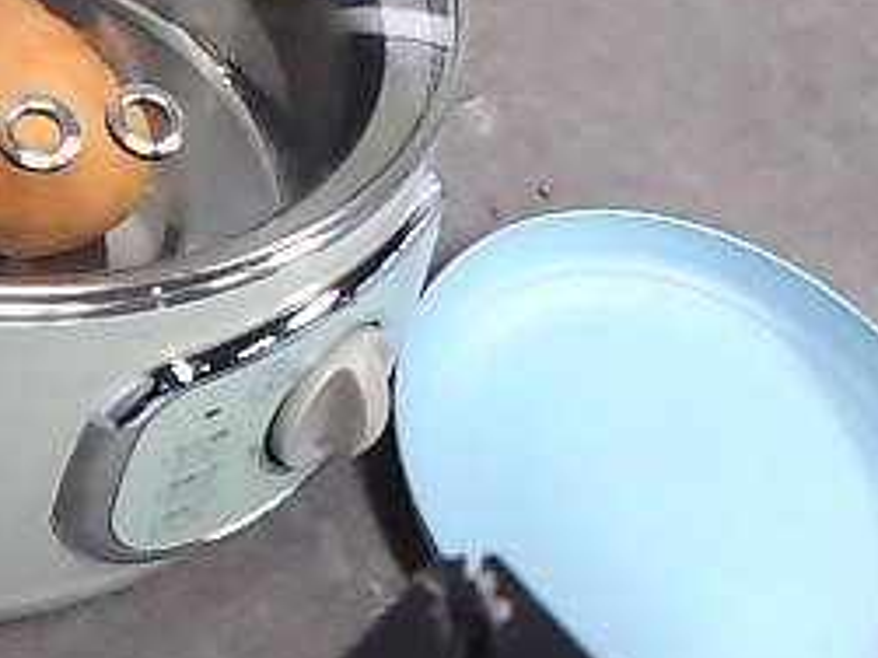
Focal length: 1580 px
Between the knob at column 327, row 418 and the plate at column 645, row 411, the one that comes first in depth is the knob.
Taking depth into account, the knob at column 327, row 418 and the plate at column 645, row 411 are 7 inches apart.
